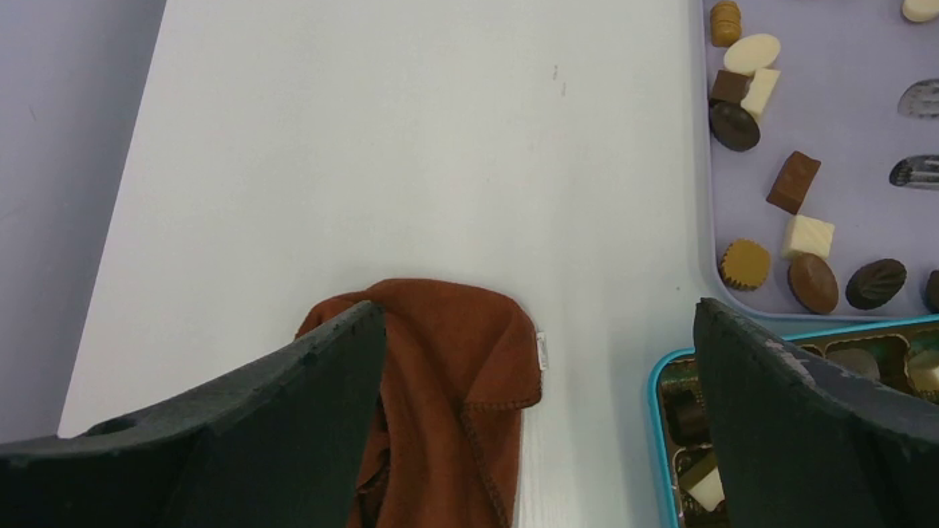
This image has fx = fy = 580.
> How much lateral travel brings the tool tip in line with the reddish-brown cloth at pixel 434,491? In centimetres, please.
left by 5.6 cm
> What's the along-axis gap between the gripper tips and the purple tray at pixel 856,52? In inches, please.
approximately 10.8 in
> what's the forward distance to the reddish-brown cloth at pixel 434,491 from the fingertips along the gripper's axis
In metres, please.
approximately 0.011 m
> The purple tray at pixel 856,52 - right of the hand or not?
yes
